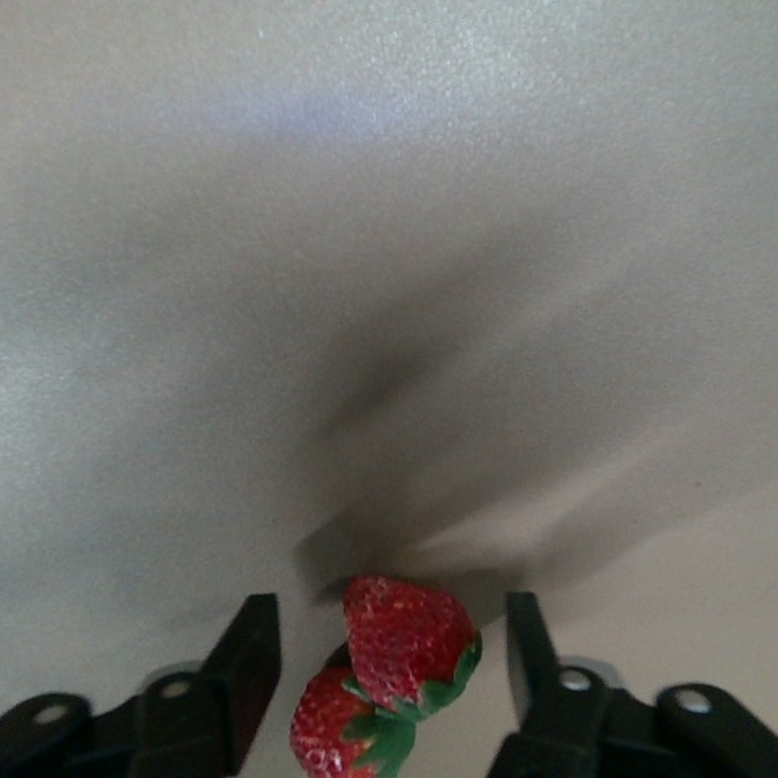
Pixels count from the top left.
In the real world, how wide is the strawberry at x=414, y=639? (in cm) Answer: Approximately 3.1 cm.
